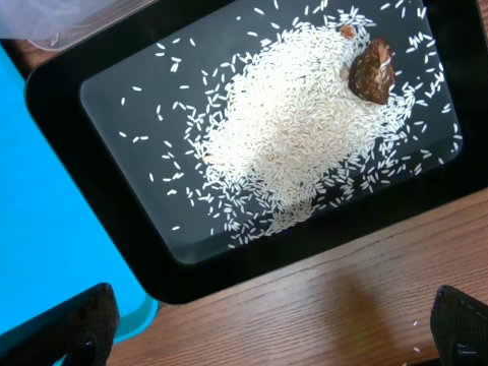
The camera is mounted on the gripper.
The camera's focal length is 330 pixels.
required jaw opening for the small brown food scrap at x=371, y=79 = 2.8 centimetres
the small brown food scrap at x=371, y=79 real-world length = 4.0 centimetres
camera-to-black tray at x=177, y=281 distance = 26.6 centimetres
